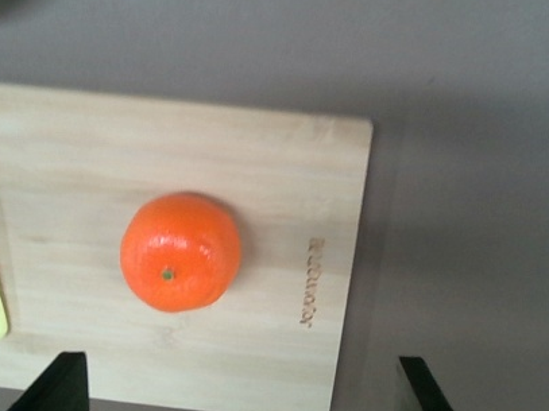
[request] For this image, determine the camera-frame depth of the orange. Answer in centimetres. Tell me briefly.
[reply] Depth: 30.9 cm.
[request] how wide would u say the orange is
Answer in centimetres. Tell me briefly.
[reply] Close to 7.4 cm.
